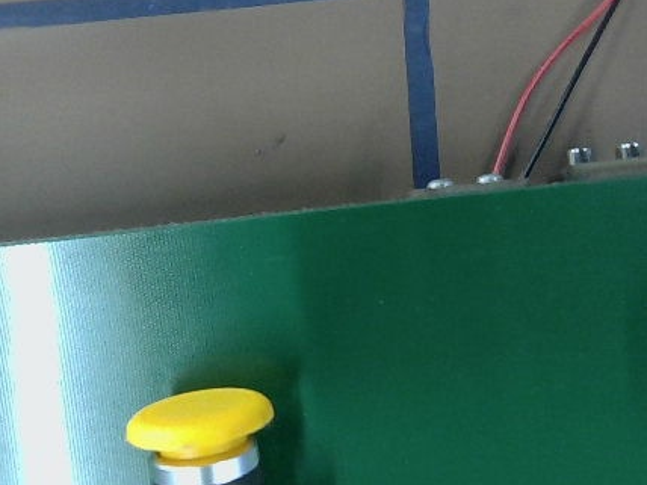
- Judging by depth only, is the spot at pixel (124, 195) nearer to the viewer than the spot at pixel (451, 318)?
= nope
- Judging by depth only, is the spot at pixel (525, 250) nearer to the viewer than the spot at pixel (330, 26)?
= yep
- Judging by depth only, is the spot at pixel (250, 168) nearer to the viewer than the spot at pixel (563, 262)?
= nope
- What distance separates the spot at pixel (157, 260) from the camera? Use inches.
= 8.1
